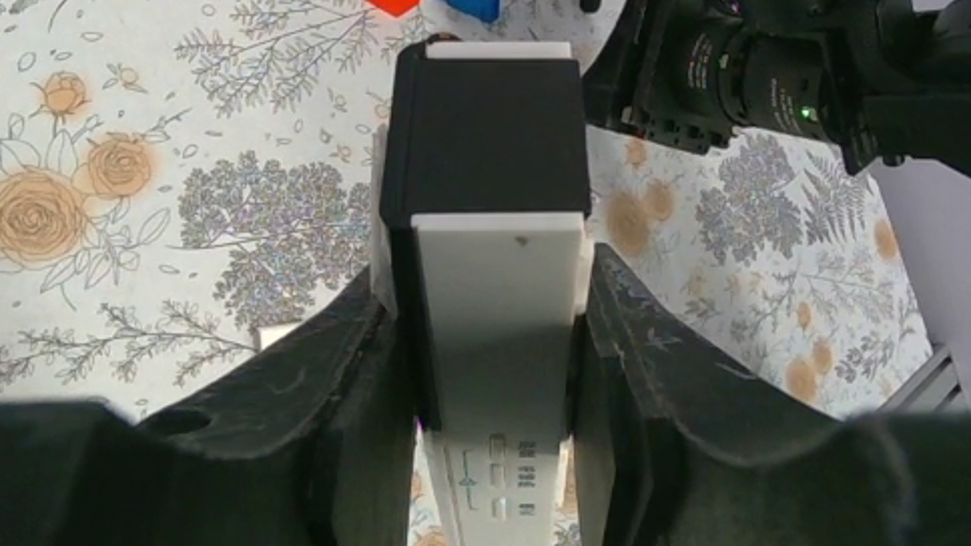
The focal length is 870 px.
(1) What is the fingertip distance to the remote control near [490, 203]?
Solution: 2 in.
